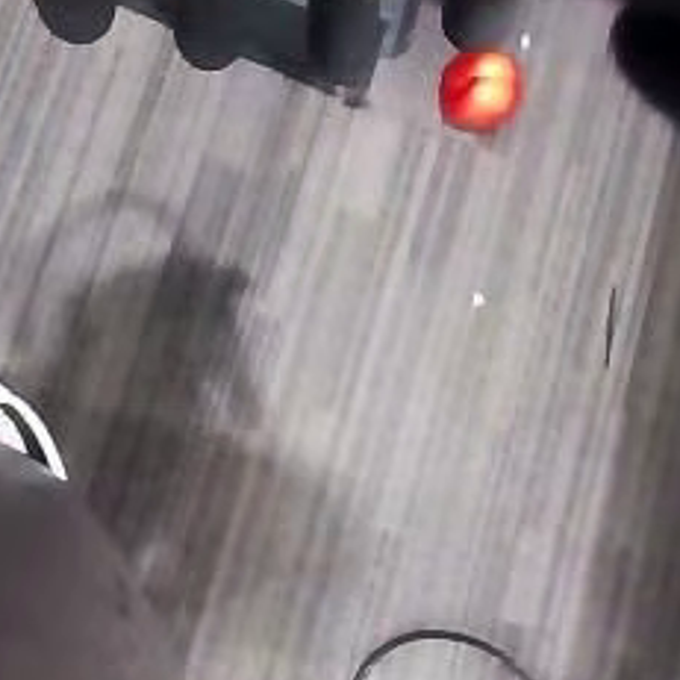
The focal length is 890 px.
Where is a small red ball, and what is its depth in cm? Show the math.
Pixel: (478, 92)
Endpoints: (440, 91), (522, 91)
Size in the image = 522 - 440 = 82 px
Real size ≈ 6.0 cm
Depth = focal length · real size / size in the image = 890 · 6.0 / 82 = 65.1 cm
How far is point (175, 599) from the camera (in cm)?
60.5
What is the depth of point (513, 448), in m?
0.687
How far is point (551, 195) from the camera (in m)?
0.715
